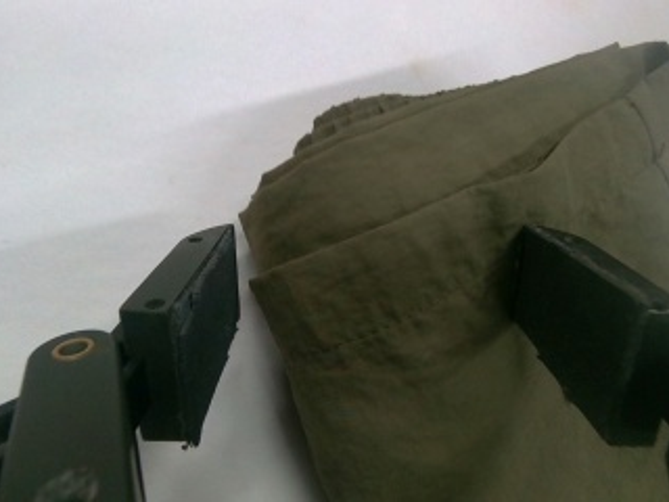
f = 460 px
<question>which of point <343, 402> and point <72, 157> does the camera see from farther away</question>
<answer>point <72, 157></answer>
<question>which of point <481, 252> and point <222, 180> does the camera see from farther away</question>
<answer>point <222, 180></answer>
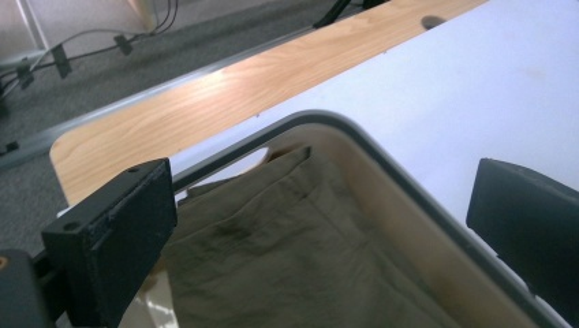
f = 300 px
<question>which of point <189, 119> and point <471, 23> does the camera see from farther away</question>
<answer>point <471, 23></answer>
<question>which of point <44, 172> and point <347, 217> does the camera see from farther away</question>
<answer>point <44, 172></answer>
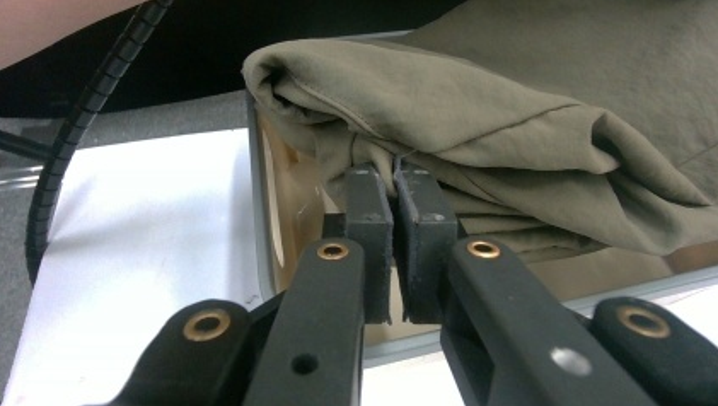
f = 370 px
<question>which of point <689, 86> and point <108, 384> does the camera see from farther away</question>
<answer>point <108, 384></answer>
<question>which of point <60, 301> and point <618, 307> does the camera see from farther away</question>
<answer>point <60, 301></answer>
